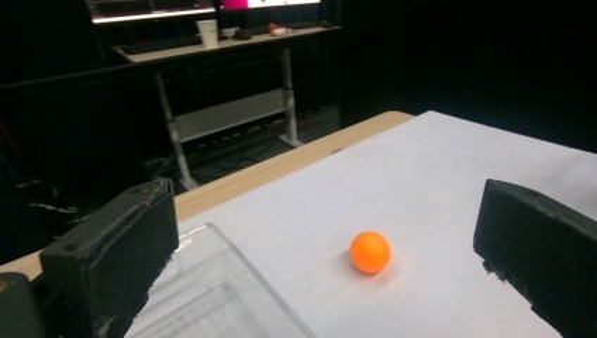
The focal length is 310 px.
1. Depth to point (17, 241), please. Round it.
102 centimeters or so.
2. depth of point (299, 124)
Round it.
Depth: 236 centimeters.
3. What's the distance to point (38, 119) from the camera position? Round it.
About 115 centimeters.
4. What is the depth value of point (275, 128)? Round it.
It's roughly 234 centimeters from the lens.
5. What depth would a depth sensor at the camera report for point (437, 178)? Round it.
45 centimeters, roughly.
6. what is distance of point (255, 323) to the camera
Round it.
Looks like 27 centimeters.
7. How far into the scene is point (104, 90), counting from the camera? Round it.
Depth: 115 centimeters.
